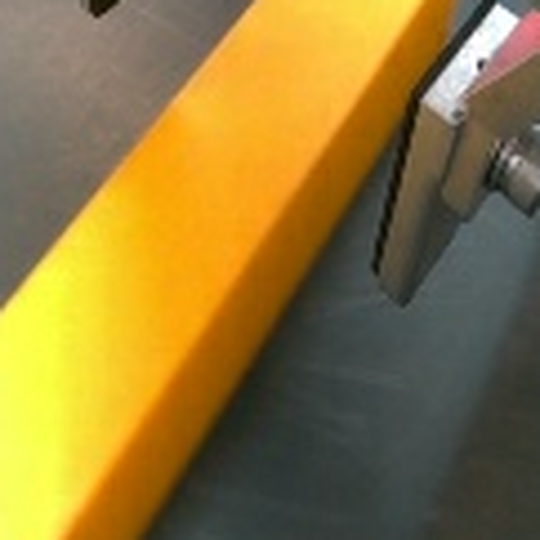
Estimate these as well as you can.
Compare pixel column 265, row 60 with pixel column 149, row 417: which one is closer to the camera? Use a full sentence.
Looking at pixel column 265, row 60 and pixel column 149, row 417, the camera sits closer to pixel column 149, row 417.
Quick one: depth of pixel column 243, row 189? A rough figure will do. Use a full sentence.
Pixel column 243, row 189 appears at a camera distance of 16 cm.
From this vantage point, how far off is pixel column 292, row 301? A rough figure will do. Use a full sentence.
In camera coordinates, pixel column 292, row 301 has a depth of 19 cm.
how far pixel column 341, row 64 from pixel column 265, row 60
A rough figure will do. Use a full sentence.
A straight line from pixel column 341, row 64 to pixel column 265, row 60 would be 2 cm long.
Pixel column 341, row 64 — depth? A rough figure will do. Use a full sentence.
Pixel column 341, row 64 appears at a camera distance of 18 cm.
